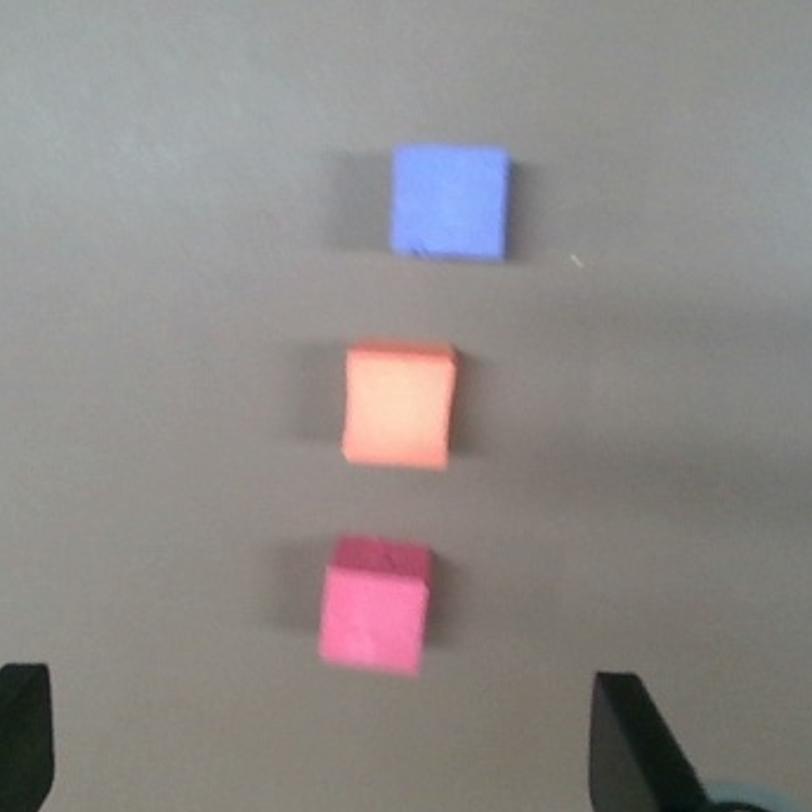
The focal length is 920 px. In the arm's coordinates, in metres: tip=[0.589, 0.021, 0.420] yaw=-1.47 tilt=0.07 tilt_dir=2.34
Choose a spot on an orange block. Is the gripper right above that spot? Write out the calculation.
Orange block: pixel (402, 404)
Where the gripper would land: (400, 399)
Gap right in the picture ~ 0.001 m
Gap up in the picture ~ -0.004 m
Picture right, in the arm's axes = (cos(yaw), sin(yaw)) = (cos(-1.47), sin(-1.47)) = (0.101, -0.995)
Picture up, in the arm's axes = (-sin(yaw), cos(yaw)) = (0.995, 0.101)
Move = gap right * picture right + gap up * picture up = 0.001 * (0.101, -0.995) + (-0.004) * (0.995, 0.101) = (-0.004, -0.001) m
New position = tip + move = (0.589, 0.021) + (-0.004, -0.001) = (0.585, 0.020) m
Length of the move = sqrt((-0.004)**2 + (-0.001)**2) = 0.004 m
Lined up (within 0.02 m)? 0.004 < 0.02, so yes
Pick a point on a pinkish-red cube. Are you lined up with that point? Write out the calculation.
Pinkish-red cube: pixel (378, 607)
Where the gripper would land: (400, 399)
Gap right in the picture ~ -0.015 m
Gap up in the picture ~ -0.127 m
Picture right, in the arm's axes = (cos(yaw), sin(yaw)) = (cos(-1.47), sin(-1.47)) = (0.101, -0.995)
Picture up, in the arm's axes = (-sin(yaw), cos(yaw)) = (0.995, 0.101)
Move = gap right * picture right + gap up * picture up = -0.015 * (0.101, -0.995) + (-0.127) * (0.995, 0.101) = (-0.128, 0.002) m
New position = tip + move = (0.589, 0.021) + (-0.128, 0.002) = (0.461, 0.023) m
Length of the move = sqrt((-0.128)**2 + 0.002**2) = 0.128 m
Lined up (within 0.02 m)? 0.128 >= 0.02, so no
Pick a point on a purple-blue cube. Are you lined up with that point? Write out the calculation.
Purple-blue cube: pixel (452, 204)
Where the gripper would land: (400, 399)
Gap right in the picture ~ 0.030 m
Gap up in the picture ~ 0.111 m
Picture right, in the arm's axes = (cos(yaw), sin(yaw)) = (cos(-1.47), sin(-1.47)) = (0.101, -0.995)
Picture up, in the arm's axes = (-sin(yaw), cos(yaw)) = (0.995, 0.101)
Move = gap right * picture right + gap up * picture up = 0.030 * (0.101, -0.995) + 0.111 * (0.995, 0.101) = (0.113, -0.019) m
New position = tip + move = (0.589, 0.021) + (0.113, -0.019) = (0.702, 0.002) m
Length of the move = sqrt(0.113**2 + (-0.019)**2) = 0.115 m
Lined up (within 0.02 m)? 0.115 >= 0.02, so no
